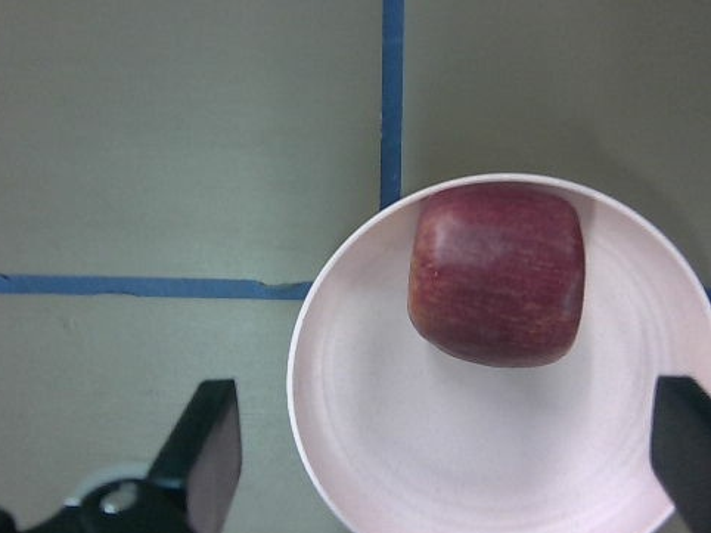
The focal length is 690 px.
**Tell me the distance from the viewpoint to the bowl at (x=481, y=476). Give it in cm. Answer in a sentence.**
The estimated depth of the bowl at (x=481, y=476) from the camera is 34.5 cm.

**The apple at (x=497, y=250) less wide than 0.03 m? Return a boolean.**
false

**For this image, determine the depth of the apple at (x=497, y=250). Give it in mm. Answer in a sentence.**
The z-distance from the camera to the apple at (x=497, y=250) is 252 mm.

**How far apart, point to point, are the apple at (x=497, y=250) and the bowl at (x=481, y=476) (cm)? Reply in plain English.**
Straight-line distance, the apple at (x=497, y=250) to the bowl at (x=481, y=476): 14.8 cm.

